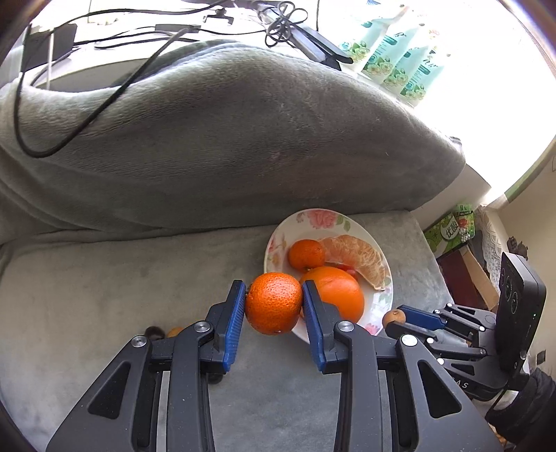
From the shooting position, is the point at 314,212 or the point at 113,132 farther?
the point at 314,212

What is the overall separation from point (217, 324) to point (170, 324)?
0.453 feet

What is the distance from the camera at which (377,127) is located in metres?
0.173

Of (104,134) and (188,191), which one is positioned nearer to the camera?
(104,134)

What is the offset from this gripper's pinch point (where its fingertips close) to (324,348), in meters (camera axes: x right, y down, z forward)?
(0.018, 0.007, -0.064)

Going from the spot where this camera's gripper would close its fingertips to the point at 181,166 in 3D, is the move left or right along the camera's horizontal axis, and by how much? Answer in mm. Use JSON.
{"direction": "left", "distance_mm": 64}

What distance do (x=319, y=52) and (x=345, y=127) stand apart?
7.8 centimetres

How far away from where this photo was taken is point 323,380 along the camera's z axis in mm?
190

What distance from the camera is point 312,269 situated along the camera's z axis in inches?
8.37

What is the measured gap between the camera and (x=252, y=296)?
10.4 centimetres

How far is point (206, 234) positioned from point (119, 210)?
105 mm

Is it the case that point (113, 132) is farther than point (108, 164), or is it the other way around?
point (108, 164)

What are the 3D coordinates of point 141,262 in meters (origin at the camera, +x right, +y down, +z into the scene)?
(-0.143, 0.035, 0.198)

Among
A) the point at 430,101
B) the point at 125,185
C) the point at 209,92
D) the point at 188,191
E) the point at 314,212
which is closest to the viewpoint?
the point at 209,92

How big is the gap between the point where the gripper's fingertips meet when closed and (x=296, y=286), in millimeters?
25

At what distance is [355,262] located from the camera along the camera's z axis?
25.1cm

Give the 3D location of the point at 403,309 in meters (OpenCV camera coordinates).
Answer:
(0.138, 0.085, 0.188)

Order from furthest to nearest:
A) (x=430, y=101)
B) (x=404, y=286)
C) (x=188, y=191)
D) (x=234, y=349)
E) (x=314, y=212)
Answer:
(x=430, y=101)
(x=404, y=286)
(x=314, y=212)
(x=188, y=191)
(x=234, y=349)

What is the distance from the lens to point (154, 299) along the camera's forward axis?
185 millimetres

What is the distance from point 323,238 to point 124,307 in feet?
0.798

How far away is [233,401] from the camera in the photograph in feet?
0.513

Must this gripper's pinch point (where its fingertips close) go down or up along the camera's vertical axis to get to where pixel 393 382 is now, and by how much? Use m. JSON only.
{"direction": "down", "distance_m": 0.021}

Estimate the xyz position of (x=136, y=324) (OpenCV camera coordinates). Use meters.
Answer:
(-0.136, 0.093, 0.164)

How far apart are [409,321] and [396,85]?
1.398 ft

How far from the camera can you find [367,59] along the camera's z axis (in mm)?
245

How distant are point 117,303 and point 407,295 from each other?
0.400m

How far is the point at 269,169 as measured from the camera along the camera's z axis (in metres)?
0.173
